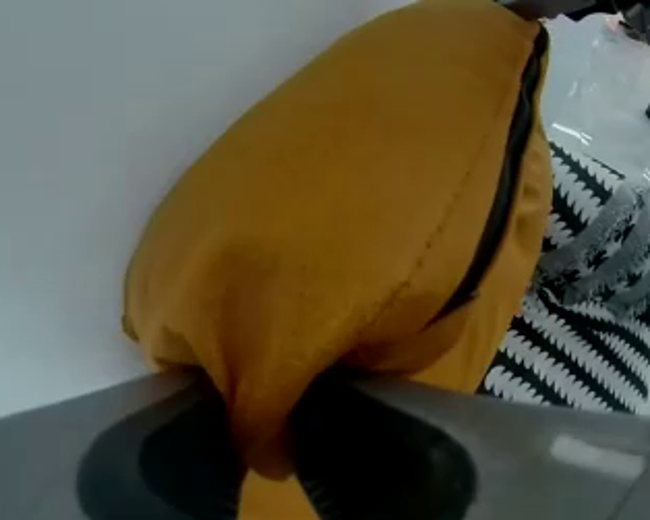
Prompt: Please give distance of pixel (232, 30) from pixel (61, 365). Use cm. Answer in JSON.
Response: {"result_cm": 19.3}

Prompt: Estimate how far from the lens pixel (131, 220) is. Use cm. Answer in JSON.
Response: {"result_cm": 12.5}

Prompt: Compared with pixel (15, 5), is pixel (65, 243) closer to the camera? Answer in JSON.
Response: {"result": false}

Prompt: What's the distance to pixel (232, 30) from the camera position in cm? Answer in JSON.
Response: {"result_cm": 11.5}

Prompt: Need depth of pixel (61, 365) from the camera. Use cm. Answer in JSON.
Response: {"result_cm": 12.7}

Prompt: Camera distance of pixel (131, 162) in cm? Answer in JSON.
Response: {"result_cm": 10.9}

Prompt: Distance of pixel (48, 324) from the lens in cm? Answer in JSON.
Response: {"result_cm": 10.9}

